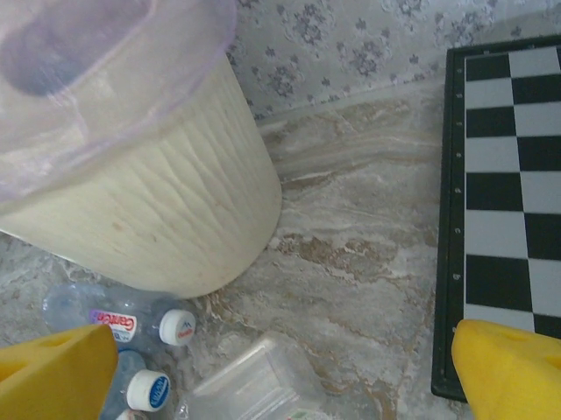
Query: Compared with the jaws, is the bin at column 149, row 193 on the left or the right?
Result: left
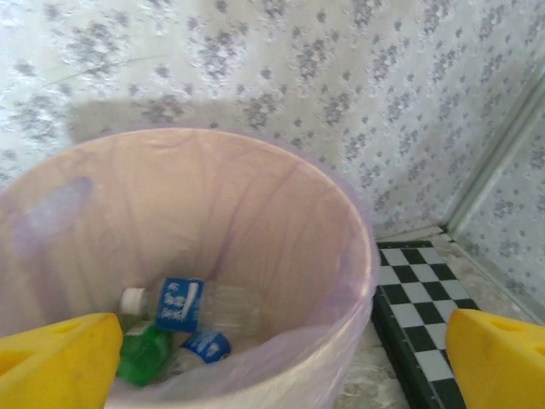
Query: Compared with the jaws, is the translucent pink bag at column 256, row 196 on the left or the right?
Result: left
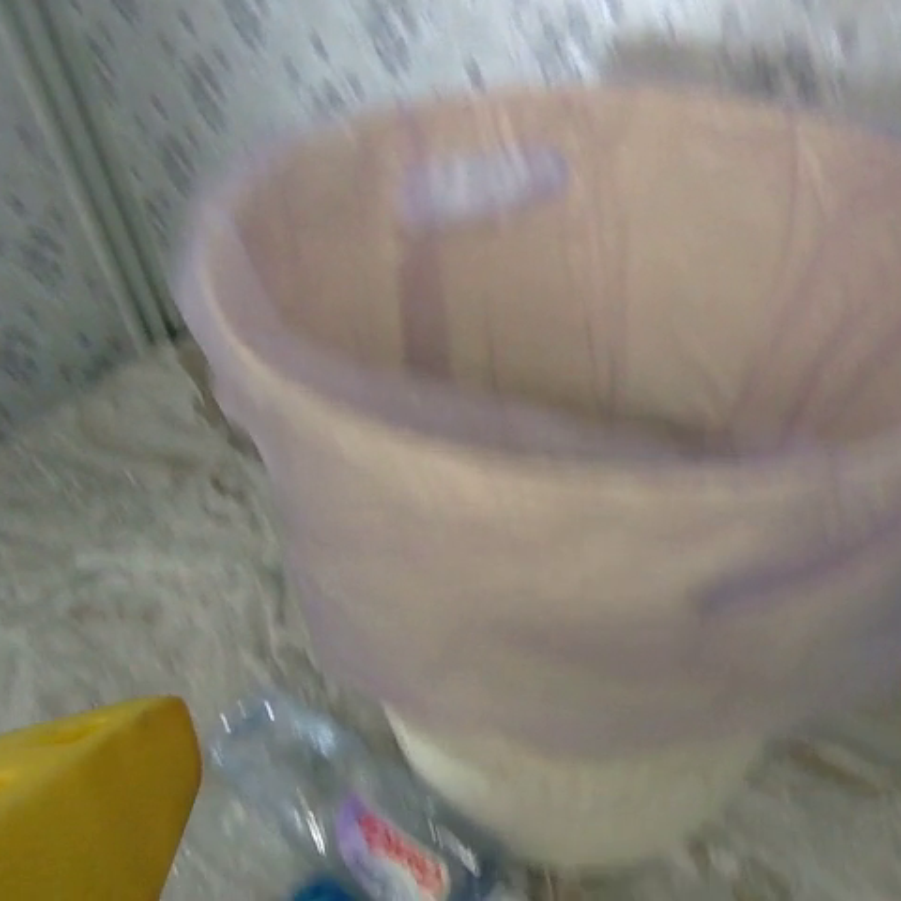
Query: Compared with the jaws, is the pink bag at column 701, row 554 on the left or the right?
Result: right
